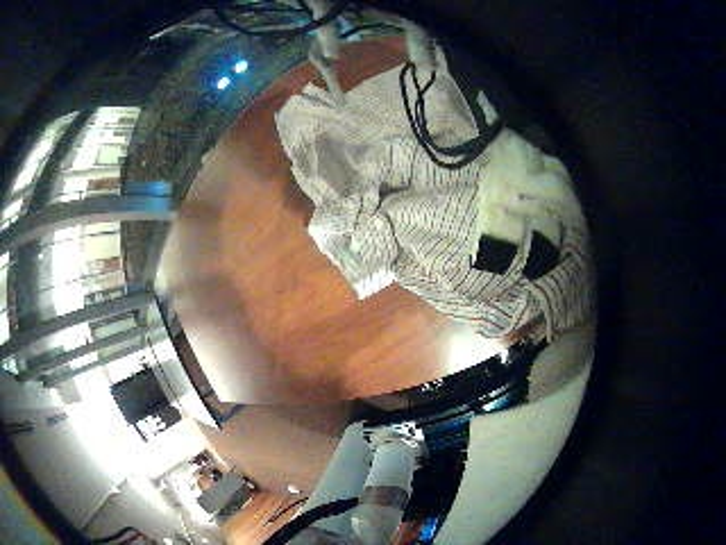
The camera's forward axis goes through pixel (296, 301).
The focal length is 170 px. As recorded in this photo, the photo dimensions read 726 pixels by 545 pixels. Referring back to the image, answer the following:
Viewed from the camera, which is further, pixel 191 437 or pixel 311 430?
pixel 191 437

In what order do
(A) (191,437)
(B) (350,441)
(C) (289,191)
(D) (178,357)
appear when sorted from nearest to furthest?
(C) (289,191) < (D) (178,357) < (B) (350,441) < (A) (191,437)

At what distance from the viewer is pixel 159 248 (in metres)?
1.213

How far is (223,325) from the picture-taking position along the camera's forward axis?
1.319 feet

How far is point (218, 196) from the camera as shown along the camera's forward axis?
314 millimetres

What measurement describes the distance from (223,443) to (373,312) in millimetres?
5164

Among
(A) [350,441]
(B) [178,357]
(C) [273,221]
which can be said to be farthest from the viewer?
(A) [350,441]

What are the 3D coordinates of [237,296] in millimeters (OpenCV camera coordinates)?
(-123, -12, 347)

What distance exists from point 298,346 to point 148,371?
566.2 centimetres

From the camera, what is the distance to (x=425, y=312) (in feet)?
0.587

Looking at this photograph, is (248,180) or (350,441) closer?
(248,180)

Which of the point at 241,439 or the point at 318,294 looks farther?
the point at 241,439

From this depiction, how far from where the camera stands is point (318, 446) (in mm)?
1489

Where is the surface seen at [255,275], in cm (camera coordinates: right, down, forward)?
(-7.5, -4.9, 30.7)

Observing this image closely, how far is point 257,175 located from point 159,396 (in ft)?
21.179

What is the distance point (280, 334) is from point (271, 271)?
0.116 m

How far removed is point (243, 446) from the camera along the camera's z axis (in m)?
2.592

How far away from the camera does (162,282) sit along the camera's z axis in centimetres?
129.4

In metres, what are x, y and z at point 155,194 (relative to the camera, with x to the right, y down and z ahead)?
(-0.833, -0.643, 0.706)

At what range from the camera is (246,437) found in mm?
2363

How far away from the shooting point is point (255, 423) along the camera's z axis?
79.84 inches

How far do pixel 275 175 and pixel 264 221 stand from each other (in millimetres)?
79

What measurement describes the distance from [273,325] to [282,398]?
0.179 metres
